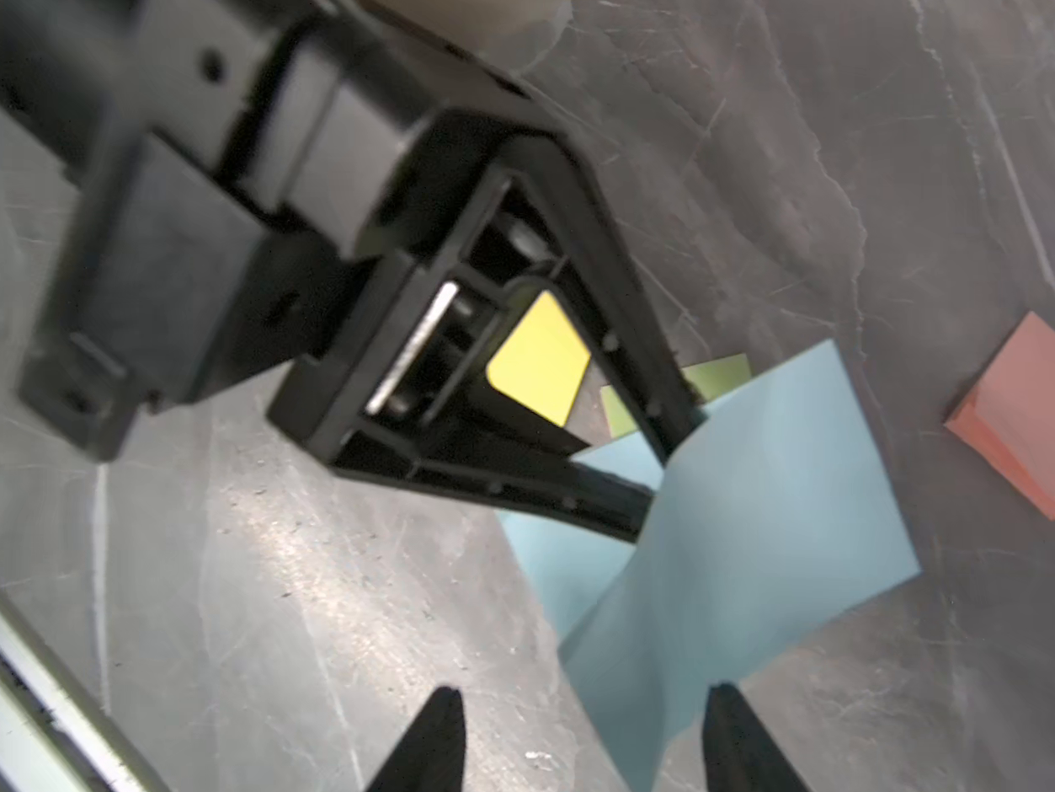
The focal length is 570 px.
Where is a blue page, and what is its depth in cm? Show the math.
Position in the image: (775, 537)
Edge pixels: (559, 654), (894, 501)
Size in the image = sqrt((894 - 559)^2 + (654 - 501)^2) = 368 px
True size: about 7.7 cm
Distance from the camera = focal length * true size / size in the image = 570 * 7.7 / 368 = 11.9 cm
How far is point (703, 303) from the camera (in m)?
0.29
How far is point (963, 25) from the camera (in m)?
0.32
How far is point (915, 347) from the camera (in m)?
0.29
